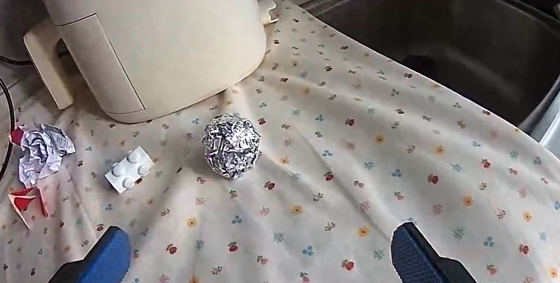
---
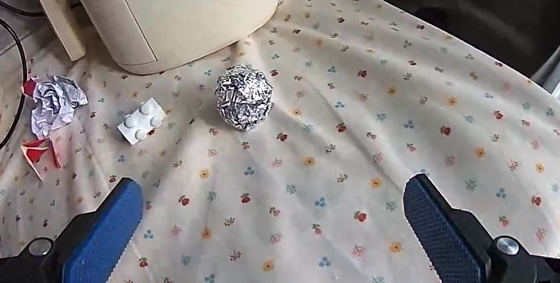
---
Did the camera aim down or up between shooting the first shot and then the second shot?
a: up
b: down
b
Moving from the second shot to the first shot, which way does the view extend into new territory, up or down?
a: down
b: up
b
